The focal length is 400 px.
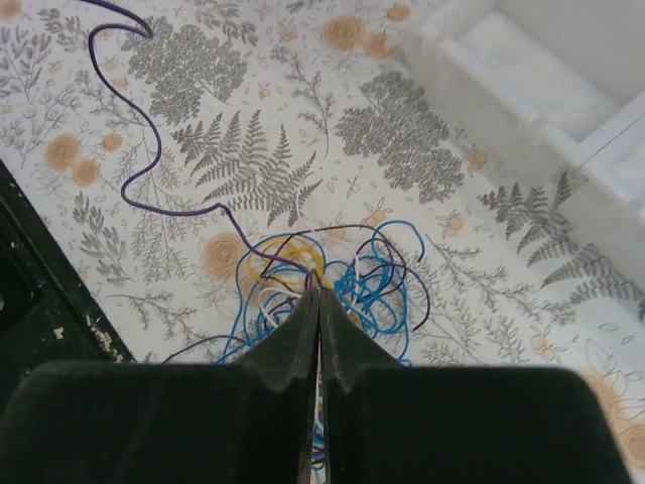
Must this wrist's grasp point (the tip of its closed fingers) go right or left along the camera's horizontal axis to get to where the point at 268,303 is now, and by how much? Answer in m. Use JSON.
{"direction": "left", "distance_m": 0.043}

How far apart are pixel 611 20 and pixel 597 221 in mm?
144

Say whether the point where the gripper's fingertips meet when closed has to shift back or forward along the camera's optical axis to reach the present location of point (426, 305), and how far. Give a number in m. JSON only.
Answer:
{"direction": "forward", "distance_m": 0.153}

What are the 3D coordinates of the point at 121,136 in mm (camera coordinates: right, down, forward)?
(-200, -109, 389)

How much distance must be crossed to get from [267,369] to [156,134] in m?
0.37

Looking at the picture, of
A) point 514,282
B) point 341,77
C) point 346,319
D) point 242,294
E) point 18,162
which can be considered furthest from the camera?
point 18,162

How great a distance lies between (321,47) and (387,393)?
1.304ft

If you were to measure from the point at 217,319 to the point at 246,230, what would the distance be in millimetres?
78

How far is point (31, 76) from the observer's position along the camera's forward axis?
43.0 cm

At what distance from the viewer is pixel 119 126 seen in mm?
393

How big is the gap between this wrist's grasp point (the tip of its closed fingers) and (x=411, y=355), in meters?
0.17

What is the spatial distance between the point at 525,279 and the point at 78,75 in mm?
480

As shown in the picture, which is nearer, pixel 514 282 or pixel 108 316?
pixel 514 282

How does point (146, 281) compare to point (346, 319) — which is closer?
point (346, 319)

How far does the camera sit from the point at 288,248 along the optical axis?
13.05 inches

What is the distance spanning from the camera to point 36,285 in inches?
14.47

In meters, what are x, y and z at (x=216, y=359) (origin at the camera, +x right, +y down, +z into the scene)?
(-0.086, 0.091, 0.319)

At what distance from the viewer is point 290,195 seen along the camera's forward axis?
34.3cm

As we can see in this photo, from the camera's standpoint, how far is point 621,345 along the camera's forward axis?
0.27 metres

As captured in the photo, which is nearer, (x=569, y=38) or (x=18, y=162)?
(x=569, y=38)

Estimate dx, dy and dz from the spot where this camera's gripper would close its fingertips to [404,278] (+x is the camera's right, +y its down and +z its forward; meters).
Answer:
(0.065, 0.006, 0.161)

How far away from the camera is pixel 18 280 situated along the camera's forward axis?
362mm

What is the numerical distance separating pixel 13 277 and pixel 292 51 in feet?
1.11

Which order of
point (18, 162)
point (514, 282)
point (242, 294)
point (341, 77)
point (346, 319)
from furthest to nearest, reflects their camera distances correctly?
1. point (18, 162)
2. point (341, 77)
3. point (242, 294)
4. point (514, 282)
5. point (346, 319)

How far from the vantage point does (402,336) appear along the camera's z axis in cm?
30.0

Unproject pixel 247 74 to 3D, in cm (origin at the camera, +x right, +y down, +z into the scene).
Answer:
(-7.3, -16.7, 38.2)

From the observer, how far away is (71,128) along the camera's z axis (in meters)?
0.40
